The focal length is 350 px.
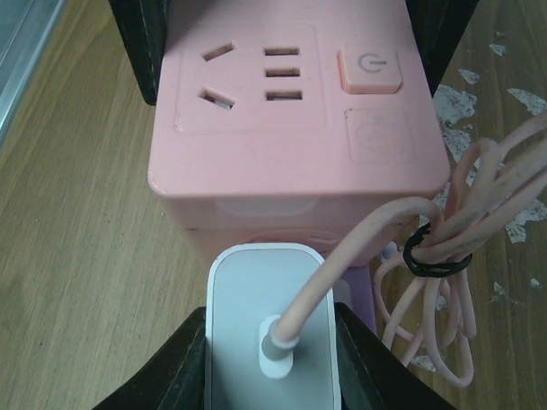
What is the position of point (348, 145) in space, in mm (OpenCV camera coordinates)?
(15, -12, 68)

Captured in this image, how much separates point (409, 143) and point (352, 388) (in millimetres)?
49

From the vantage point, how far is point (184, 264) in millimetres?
152

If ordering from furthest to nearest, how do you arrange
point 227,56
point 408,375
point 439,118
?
1. point 439,118
2. point 227,56
3. point 408,375

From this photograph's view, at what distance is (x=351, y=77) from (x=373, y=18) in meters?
0.020

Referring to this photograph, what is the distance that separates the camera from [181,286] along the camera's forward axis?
0.149 metres

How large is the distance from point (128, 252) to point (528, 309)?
0.171 meters

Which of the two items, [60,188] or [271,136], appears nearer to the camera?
[271,136]

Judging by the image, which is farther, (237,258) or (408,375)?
(237,258)

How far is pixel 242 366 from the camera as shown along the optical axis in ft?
0.230

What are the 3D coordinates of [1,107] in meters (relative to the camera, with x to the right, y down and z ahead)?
(-0.144, -0.052, 0.182)

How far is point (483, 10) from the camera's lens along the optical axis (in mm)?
206

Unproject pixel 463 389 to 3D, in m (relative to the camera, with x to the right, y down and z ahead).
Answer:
(0.073, 0.071, 0.135)

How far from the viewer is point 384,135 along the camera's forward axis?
0.069 metres

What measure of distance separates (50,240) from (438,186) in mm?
160

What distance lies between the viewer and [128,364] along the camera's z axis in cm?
13.8

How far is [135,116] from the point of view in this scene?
18.0cm

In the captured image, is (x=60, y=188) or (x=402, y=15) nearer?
(x=402, y=15)

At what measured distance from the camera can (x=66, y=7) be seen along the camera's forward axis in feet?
0.684

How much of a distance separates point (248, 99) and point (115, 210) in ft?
0.375

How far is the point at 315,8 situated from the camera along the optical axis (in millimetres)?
82

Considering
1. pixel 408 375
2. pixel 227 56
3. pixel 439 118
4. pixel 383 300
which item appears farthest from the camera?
pixel 439 118
